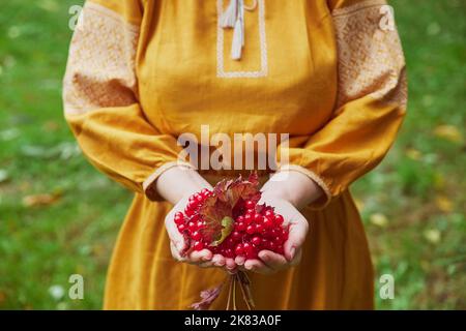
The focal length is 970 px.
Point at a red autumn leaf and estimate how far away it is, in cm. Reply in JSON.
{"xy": [226, 205], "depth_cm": 117.9}
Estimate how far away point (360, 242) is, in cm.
149.0
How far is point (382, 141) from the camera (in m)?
1.346
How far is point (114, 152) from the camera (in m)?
1.324
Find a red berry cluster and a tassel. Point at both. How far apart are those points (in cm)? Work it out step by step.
Red berry cluster: pixel (243, 232), depth: about 118.0 cm
Tassel: pixel (237, 41), depth: about 129.1 cm
Difference across the image: about 24.6 cm
Depth difference = 129.1 - 118.0 = 11.1 cm
Total distance = sqrt(difference across the image^2 + depth difference^2) = sqrt(24.6^2 + 11.1^2) = 27.0 cm
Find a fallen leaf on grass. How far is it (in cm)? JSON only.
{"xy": [40, 200], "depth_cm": 243.6}
